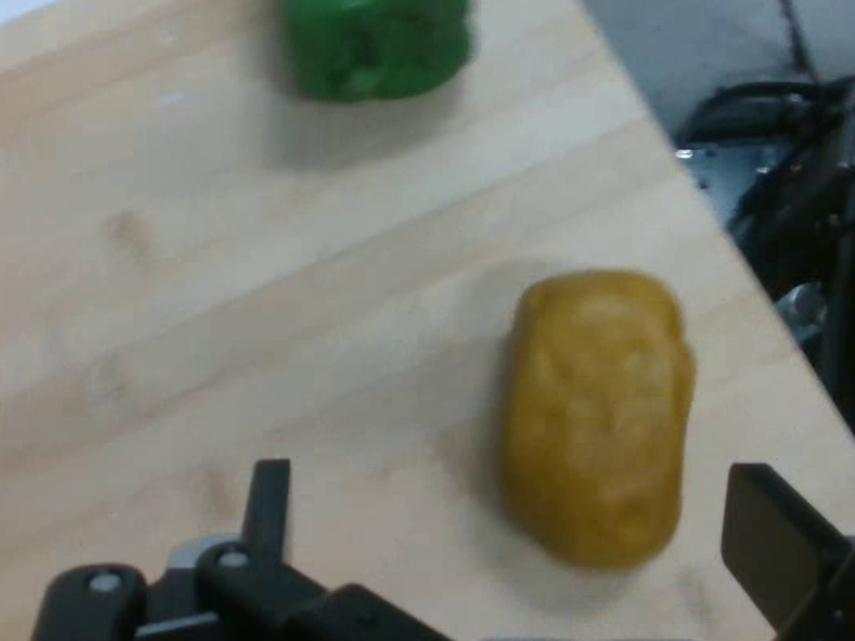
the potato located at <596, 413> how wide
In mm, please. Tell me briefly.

The estimated width of the potato located at <596, 413> is 53mm.

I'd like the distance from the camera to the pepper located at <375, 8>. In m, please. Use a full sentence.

In camera coordinates, the pepper located at <375, 8> has a depth of 0.304m.

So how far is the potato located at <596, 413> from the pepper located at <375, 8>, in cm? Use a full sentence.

A straight line from the potato located at <596, 413> to the pepper located at <375, 8> would be 14.0cm long.

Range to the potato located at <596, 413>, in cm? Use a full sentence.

The potato located at <596, 413> appears at a camera distance of 28.1cm.

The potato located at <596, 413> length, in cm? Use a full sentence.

The physical length of the potato located at <596, 413> comes to roughly 9.0cm.

